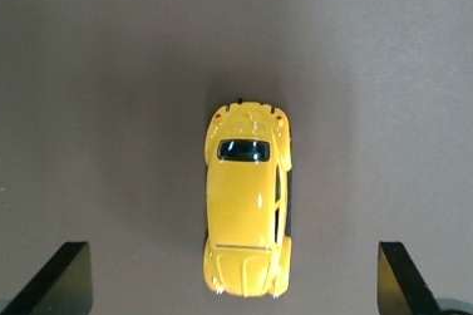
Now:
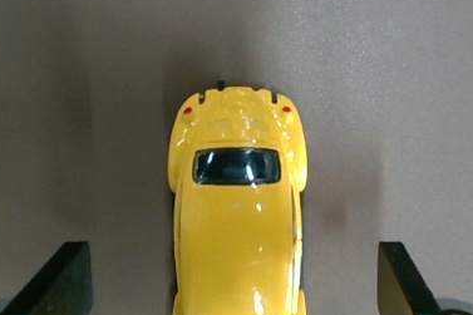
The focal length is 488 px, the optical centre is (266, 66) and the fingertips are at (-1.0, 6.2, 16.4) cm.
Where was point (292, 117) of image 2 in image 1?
[283, 122]
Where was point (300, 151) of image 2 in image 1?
[286, 144]
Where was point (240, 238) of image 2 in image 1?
[245, 195]
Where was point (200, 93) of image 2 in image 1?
[226, 105]
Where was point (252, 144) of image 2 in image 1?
[254, 138]
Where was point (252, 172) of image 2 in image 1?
[255, 155]
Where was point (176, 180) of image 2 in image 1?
[209, 158]
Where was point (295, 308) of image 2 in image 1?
[280, 243]
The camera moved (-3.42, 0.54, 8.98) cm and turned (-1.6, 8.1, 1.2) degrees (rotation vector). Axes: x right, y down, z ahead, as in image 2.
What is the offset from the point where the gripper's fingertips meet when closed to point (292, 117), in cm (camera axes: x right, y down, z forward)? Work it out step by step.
Same point in image 1: (283, 122)
Lens distortion: small
Without the rotation = (283, 122) rotated by (1.6, -8.1, -1.2) degrees = (215, 109)
Parallax in x = 215 − 292 = -77 px
Pixels from centre = 215 − 266 = -51 px
Depth = (focal length × move right − pixels from centre × move ahead) ÷ parallax = (488 × (-3.42) − (-51) × 8.98) ÷ (-77) = (-1668.96 − (-457.98)) ÷ (-77) = -1210.98 ÷ (-77) = 15.7 cm
Right of the camera = (x − centre x) × depth ÷ focal length = (292 − 266) × 15.7 ÷ 488 = 0.8 cm
Down from the camera = (y − centre y) × depth ÷ focal length = (117 − 66) × 15.7 ÷ 488 = 1.6 cm
Offset = (right, down, depth) − fingertips = (0.8, 1.6, 15.7) − (-1.0, 6.2, 16.4) = (1.8, -4.6, -0.7) cm
Between the fingers? no
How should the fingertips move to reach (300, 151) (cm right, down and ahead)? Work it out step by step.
Same point in image 1: (286, 144)
Lens distortion: small
Without the rotation = (286, 144) rotated by (1.6, -8.1, -1.2) degrees = (218, 131)
Parallax in x = 218 − 300 = -82 px
Pixels from centre = 218 − 266 = -48 px
Depth = (focal length × move right − pixels from centre × move ahead) ÷ parallax = (488 × (-3.42) − (-48) × 8.98) ÷ (-82) = (-1668.96 − (-431.04)) ÷ (-82) = -1237.92 ÷ (-82) = 15.1 cm
Right of the camera = (x − centre x) × depth ÷ focal length = (300 − 266) × 15.1 ÷ 488 = 1.1 cm
Down from the camera = (y − centre y) × depth ÷ focal length = (151 − 66) × 15.1 ÷ 488 = 2.6 cm
Offset = (right, down, depth) − fingertips = (1.1, 2.6, 15.1) − (-1.0, 6.2, 16.4) = (2.1, -3.6, -1.3) cm
Between the fingers? no
